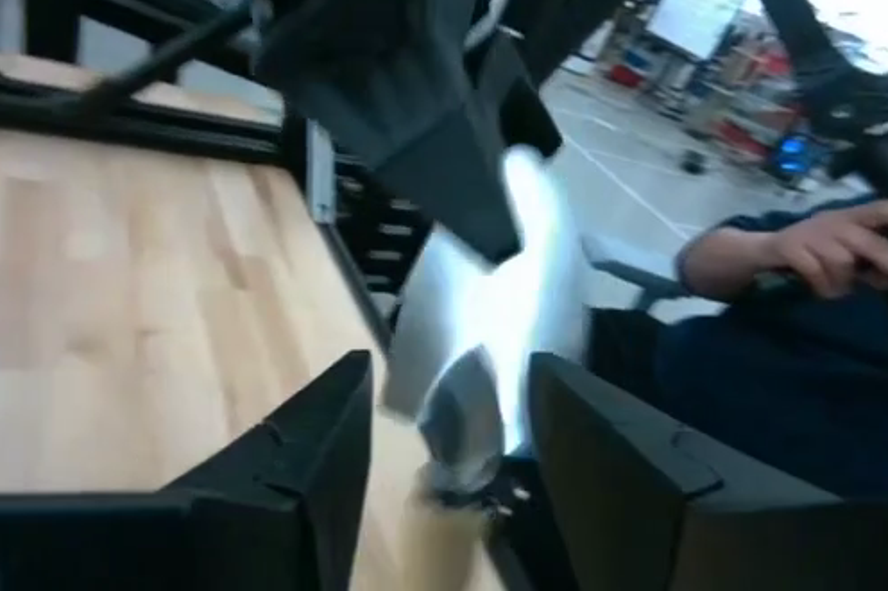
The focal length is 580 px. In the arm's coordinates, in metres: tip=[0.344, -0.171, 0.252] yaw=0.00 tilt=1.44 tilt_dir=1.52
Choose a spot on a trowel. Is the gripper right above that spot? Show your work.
Trowel: at (477, 368)
Going straight down, the gripper lands: below the picture
Offset right in the picture ≈ 0.020 m
Offset up in the picture ≈ 0.040 m
Picture right, in the arm's axes = (cos(yaw), sin(yaw)) = (cos(0.00), sin(0.00)) = (1.000, 0.000)
Picture up, in the arm's axes = (-sin(yaw), cos(yaw)) = (0.000, 1.000)
Move = offset right × picture right + offset up × picture up = 0.020 × (1.000, 0.000) + 0.040 × (0.000, 1.000) = (0.020, 0.040) m
Goal = tip + move = (0.344, -0.171) + (0.020, 0.040) = (0.364, -0.131) m
Distance to move = √(0.020² + 0.040²) = 0.045 m
Lined up (within 0.02 m)? 0.045 ≥ 0.02, so no
